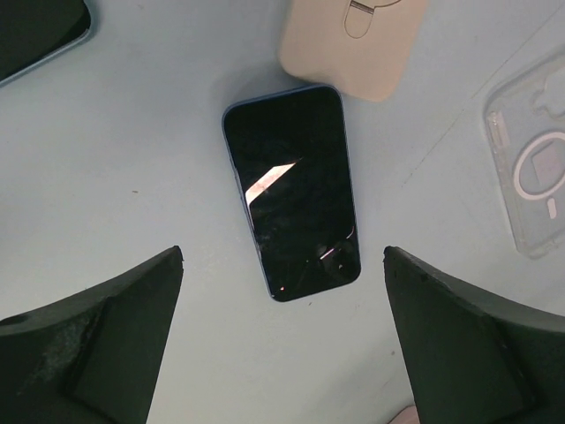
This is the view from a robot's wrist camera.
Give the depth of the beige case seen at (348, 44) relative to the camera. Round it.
20 centimetres.
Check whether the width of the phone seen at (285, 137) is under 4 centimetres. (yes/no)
No.
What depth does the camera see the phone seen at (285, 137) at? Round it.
21 centimetres.
